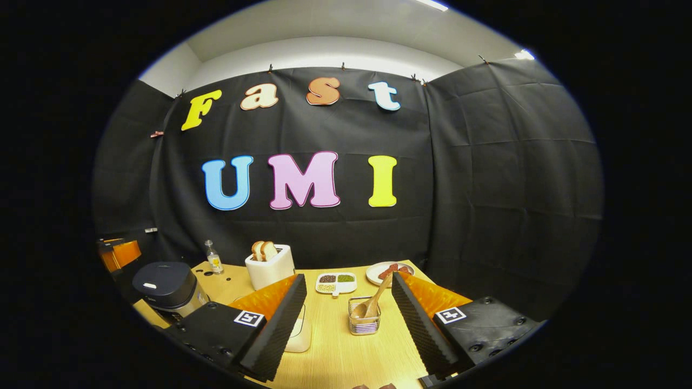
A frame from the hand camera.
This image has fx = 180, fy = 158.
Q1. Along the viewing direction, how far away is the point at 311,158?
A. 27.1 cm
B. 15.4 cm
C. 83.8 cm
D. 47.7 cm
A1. C

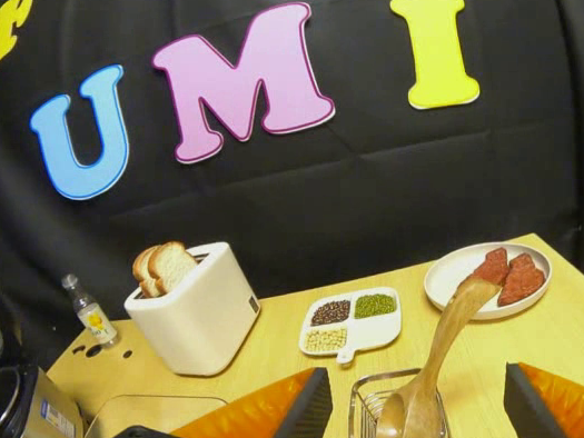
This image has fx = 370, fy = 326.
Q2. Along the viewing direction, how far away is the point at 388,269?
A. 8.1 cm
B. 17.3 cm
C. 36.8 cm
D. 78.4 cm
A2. D

